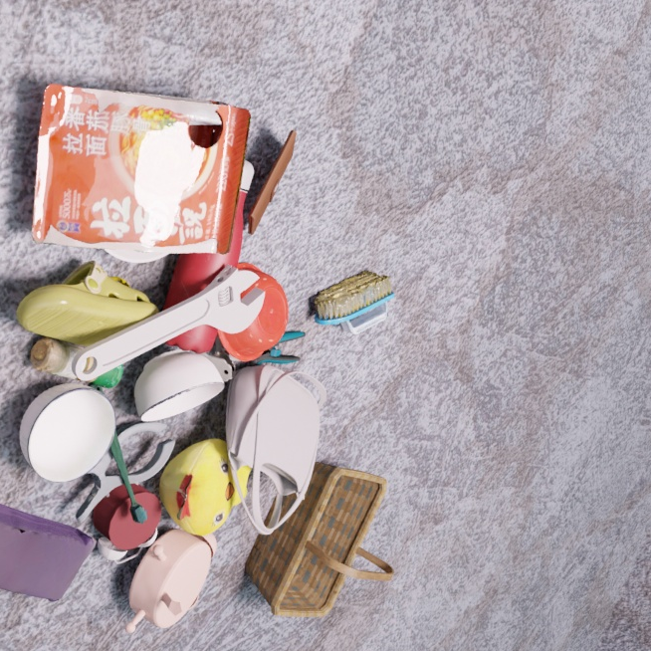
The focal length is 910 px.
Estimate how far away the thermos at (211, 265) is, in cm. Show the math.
Opposite edges: (246, 161), (189, 350)
Actual size parallel to the image plane ≈ 24.1 cm
Size in pixels = √((246 − 189)² + (350 − 161)²) = 197 px
Distance = focal length × actual size / size in pixels = 910 × 24.1 / 197 = 111.3 cm
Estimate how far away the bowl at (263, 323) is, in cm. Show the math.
Opposite edges: (267, 273), (243, 361)
Actual size parallel to the image plane ≈ 12.0 cm
Size in pixels = √((267 − 243)² + (361 − 273)²) = 91 px
Distance = focal length × actual size / size in pixels = 910 × 12.0 / 91 = 120.0 cm
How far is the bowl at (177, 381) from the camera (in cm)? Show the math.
Opposite edges: (134, 397), (231, 365)
Actual size parallel to the image plane ≈ 12.8 cm
Size in pixels = √((231 − 134)² + (397 − 365)²) = 102 px
Distance = focal length × actual size / size in pixels = 910 × 12.8 / 102 = 114.2 cm
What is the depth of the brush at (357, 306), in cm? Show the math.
Opposite edges: (314, 320), (391, 282)
Actual size parallel to the image plane ≈ 12.6 cm
Size in pixels = √((391 − 314)² + (320 − 282)²) = 86 px
Distance = focal length × actual size / size in pixels = 910 × 12.6 / 86 = 133.3 cm
